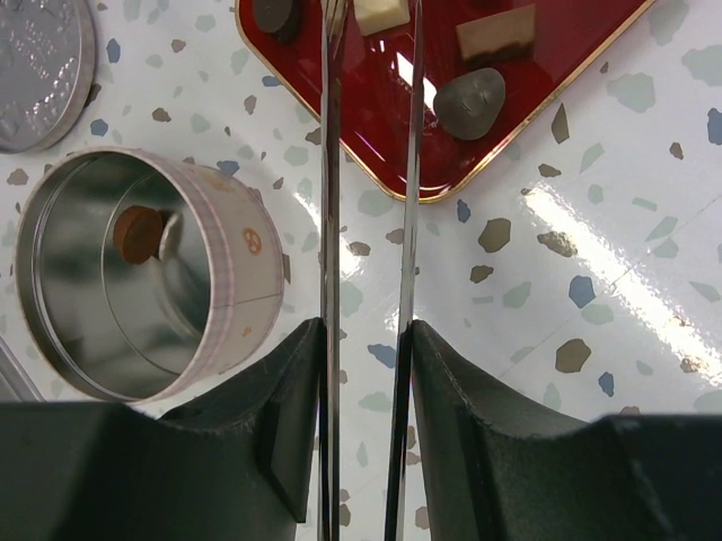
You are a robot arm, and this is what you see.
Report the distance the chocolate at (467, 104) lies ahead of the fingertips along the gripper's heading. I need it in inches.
Roughly 4.3 inches ahead of the tips.
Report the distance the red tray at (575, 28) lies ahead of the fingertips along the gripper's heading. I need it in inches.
Roughly 5.5 inches ahead of the tips.
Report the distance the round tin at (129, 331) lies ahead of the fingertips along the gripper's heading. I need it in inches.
Roughly 3.1 inches ahead of the tips.
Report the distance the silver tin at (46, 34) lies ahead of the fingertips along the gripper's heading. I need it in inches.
Roughly 9.7 inches ahead of the tips.
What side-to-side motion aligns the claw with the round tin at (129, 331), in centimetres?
Something like 15.9 centimetres to the left.
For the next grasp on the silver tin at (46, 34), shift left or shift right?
The answer is left.
